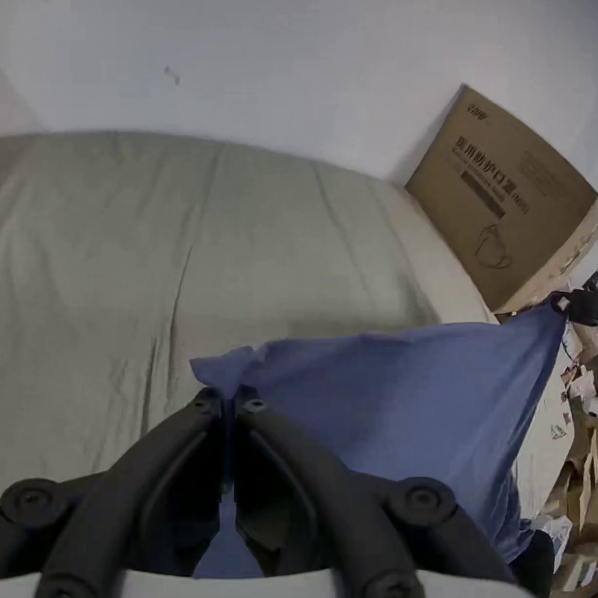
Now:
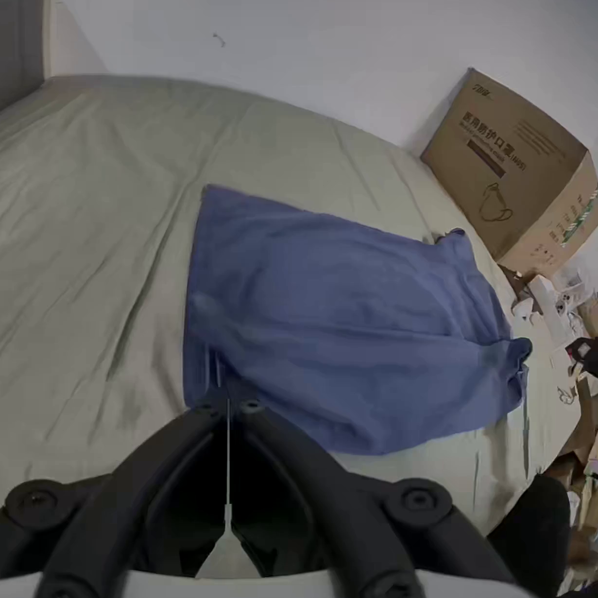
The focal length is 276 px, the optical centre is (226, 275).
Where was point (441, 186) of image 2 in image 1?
[432, 224]
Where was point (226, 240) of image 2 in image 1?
hidden
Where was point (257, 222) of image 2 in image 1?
hidden
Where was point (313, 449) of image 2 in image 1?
on the gripper
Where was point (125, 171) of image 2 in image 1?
[67, 349]
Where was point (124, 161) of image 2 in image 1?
[64, 328]
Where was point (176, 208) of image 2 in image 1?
[143, 415]
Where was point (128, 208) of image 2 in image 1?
[85, 425]
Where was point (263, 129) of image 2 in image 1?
[235, 212]
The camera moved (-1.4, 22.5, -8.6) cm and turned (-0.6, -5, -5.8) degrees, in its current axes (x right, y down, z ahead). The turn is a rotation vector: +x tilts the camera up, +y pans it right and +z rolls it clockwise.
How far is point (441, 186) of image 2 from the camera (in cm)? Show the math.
Match in image 1: (432, 224)
Lens distortion: too large to triangulate
Estimated depth ~ 78.6 cm
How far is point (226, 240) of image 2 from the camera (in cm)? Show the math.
Match in image 1: hidden, so can't triangulate
Estimated depth ~ 33.6 cm
